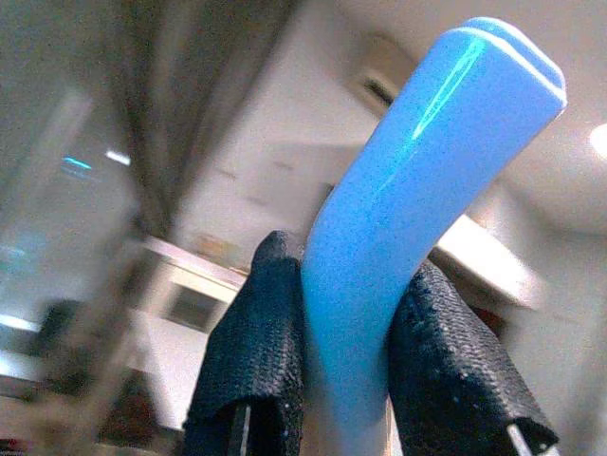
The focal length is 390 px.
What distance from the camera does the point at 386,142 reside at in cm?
6.9

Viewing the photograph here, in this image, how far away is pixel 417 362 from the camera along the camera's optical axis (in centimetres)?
6.0

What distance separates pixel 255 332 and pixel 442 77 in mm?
52

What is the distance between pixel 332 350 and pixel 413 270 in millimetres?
21

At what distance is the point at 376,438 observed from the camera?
3.29 inches

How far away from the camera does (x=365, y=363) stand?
7.2 cm

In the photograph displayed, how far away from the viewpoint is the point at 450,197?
0.07 m

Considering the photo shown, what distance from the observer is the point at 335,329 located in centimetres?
7.1

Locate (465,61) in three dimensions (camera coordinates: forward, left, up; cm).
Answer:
(6.3, -2.6, 2.7)

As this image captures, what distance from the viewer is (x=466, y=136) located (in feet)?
0.21

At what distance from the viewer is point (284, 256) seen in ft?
0.26

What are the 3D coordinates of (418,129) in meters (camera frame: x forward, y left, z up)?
(0.066, -0.020, 0.016)

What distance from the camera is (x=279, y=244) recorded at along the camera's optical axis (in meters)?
0.09

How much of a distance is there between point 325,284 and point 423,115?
0.112 feet

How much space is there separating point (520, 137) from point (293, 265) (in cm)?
4.7

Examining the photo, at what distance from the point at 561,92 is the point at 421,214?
33mm

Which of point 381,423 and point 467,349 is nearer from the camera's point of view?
point 467,349

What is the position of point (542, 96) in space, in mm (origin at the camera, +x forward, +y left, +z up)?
(66, -41, 22)

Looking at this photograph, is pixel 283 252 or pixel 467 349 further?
pixel 283 252
